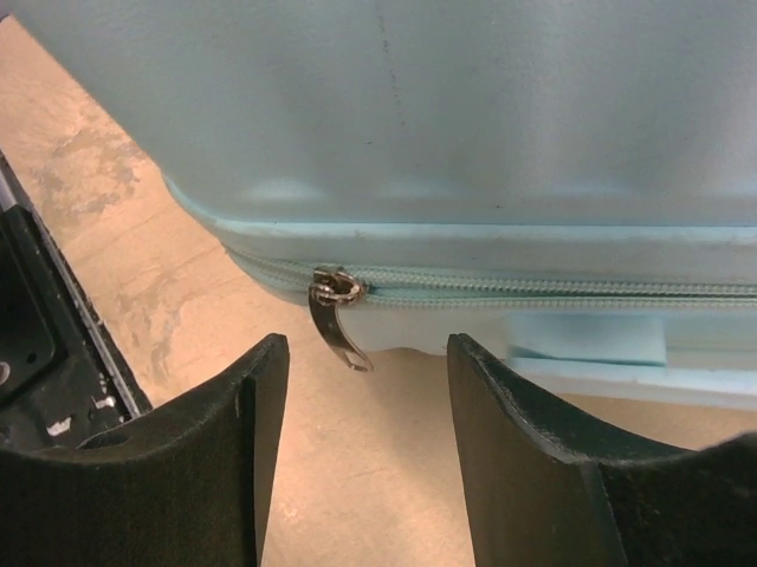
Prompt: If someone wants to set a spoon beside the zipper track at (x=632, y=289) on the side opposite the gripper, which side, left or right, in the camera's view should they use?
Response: right

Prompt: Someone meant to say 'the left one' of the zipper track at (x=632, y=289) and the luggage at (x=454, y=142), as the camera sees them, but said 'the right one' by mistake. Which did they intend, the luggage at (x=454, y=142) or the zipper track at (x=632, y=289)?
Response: the luggage

